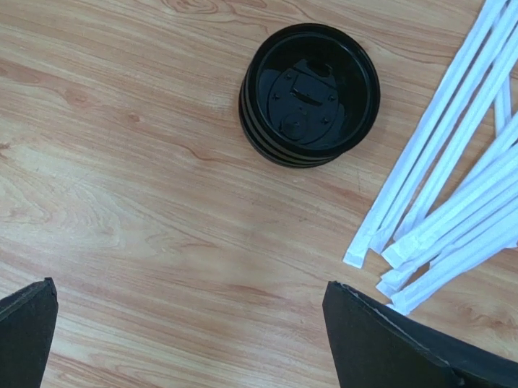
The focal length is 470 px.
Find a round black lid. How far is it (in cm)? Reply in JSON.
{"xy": [310, 87], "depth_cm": 31.7}
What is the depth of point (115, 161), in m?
0.36
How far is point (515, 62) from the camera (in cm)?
34.0
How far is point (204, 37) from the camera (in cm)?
36.2
